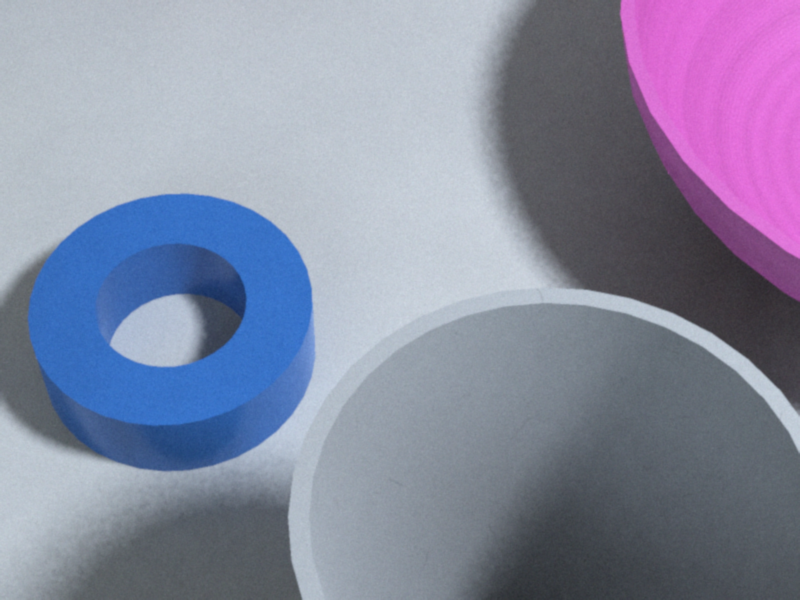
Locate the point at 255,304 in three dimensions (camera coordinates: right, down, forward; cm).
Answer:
(-3.1, 0.1, 33.5)

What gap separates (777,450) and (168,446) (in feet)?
0.44

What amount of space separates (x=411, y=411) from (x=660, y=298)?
0.392 ft

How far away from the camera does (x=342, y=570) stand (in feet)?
0.83

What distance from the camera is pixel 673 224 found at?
37.3 cm

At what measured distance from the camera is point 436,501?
0.919 ft

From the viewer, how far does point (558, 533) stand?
295 millimetres

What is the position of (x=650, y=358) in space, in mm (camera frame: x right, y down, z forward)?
(40, 9, 254)

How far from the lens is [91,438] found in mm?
331

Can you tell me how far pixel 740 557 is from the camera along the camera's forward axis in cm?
25.8

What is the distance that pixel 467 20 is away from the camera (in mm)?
411

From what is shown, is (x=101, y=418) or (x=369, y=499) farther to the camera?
(x=101, y=418)

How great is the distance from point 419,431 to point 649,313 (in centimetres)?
4.3

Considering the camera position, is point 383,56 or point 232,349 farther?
point 383,56

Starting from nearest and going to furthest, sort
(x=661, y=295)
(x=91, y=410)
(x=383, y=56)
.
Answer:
(x=91, y=410), (x=661, y=295), (x=383, y=56)

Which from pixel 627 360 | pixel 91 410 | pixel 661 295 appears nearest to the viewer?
pixel 627 360

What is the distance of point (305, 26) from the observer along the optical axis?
40.9cm

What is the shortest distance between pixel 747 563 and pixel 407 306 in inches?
4.88

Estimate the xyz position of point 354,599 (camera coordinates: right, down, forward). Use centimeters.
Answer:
(-0.8, 5.0, 26.4)

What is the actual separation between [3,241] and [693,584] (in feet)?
0.60

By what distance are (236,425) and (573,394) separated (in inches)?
3.44

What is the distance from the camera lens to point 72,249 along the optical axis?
13.51 inches
